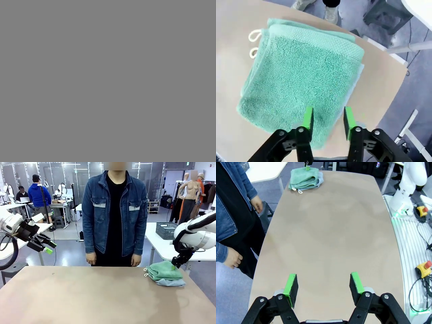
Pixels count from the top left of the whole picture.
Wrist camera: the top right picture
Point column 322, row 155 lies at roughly 0.252 metres from the camera.
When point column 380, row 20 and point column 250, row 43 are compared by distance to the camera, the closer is point column 250, row 43.
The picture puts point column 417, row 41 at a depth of 0.953 metres.
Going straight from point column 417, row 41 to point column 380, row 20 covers 0.489 metres.
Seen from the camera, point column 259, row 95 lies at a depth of 0.178 metres.
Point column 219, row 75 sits 0.247 metres from the camera.
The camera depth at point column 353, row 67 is 0.146 metres.
